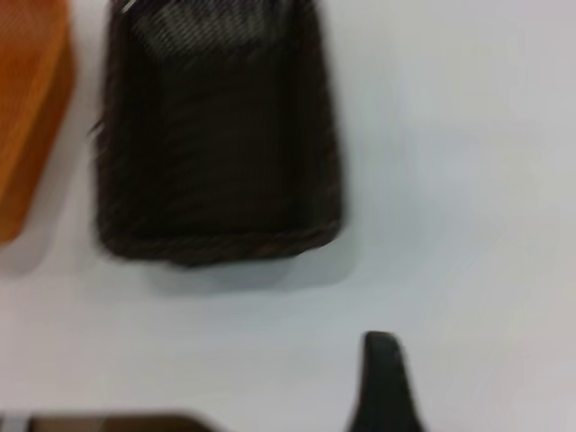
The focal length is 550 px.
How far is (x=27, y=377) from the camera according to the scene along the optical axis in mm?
477

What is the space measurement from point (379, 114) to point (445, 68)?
86 millimetres

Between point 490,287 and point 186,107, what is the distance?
34.4cm

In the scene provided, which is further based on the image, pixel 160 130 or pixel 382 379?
pixel 160 130

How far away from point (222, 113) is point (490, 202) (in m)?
0.28

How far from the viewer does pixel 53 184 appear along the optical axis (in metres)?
0.55

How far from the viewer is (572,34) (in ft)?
1.85

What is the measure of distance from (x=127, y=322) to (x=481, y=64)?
0.43 m

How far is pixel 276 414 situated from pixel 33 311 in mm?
240

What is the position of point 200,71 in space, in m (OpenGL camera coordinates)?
(-0.089, 0.161, -0.591)

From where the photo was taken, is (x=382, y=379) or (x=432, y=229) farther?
(x=432, y=229)

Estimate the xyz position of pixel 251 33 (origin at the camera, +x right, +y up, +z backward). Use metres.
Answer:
(-0.033, 0.194, -0.570)

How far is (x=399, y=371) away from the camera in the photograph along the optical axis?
0.10 m

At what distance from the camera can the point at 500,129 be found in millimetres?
527

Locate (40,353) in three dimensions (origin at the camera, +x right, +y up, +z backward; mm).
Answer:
(-212, -117, -485)

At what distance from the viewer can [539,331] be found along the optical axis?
1.465 feet

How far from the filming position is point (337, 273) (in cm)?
48.5

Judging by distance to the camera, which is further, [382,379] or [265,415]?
[265,415]

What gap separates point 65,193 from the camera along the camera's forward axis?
54.9cm

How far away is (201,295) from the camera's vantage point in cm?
49.1

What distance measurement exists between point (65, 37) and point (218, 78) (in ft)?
0.50
